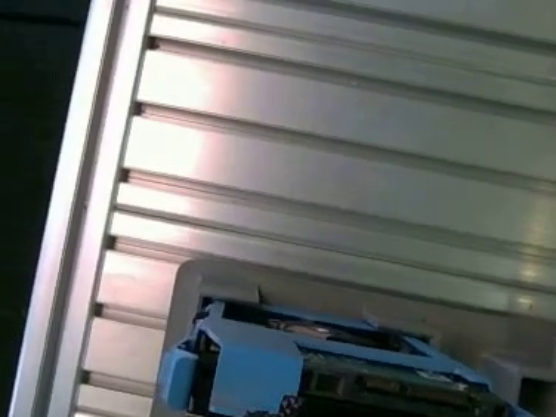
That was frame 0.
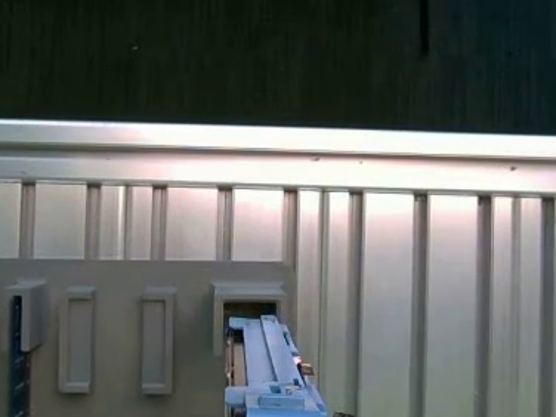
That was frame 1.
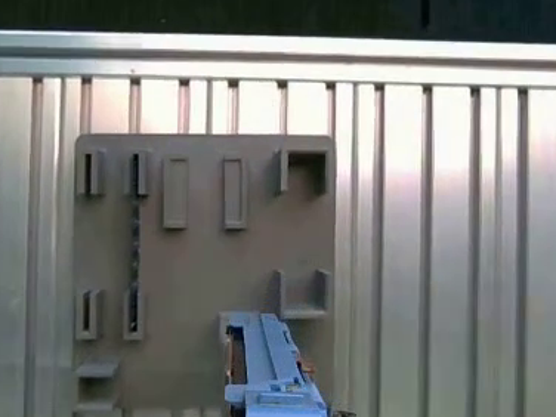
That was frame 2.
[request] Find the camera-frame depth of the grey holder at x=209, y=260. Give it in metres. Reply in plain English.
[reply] Roughly 0.457 m.
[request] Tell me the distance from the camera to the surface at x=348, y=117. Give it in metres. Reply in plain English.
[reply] Estimated at 0.480 m.
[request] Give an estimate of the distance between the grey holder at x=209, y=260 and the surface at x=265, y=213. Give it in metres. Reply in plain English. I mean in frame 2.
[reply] ~0.058 m
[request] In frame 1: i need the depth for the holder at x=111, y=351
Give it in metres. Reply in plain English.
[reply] Looks like 0.332 m.
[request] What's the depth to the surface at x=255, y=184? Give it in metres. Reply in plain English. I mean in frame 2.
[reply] Its depth is about 0.462 m.
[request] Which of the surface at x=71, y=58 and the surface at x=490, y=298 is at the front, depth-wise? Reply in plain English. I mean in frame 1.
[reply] The surface at x=490, y=298 is nearer.
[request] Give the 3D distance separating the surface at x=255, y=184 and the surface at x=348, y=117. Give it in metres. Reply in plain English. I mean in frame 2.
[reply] Estimated: 0.095 m.
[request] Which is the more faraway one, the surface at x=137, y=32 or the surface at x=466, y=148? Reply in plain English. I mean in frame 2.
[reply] The surface at x=137, y=32 is the more distant one.
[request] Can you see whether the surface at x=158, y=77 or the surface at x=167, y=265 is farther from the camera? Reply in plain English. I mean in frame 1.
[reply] The more distant is the surface at x=158, y=77.
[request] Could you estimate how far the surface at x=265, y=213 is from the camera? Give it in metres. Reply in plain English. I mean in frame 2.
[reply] 0.462 m, roughly.
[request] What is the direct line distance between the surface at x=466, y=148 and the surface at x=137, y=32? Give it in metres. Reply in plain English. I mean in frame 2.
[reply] About 0.971 m, straight-line.
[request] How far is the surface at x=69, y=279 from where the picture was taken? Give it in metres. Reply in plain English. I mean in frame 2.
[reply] Maybe 0.456 m.
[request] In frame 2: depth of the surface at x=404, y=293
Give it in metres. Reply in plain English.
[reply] Around 0.482 m.
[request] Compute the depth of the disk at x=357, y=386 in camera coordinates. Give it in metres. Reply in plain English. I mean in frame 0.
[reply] 0.186 m or so.
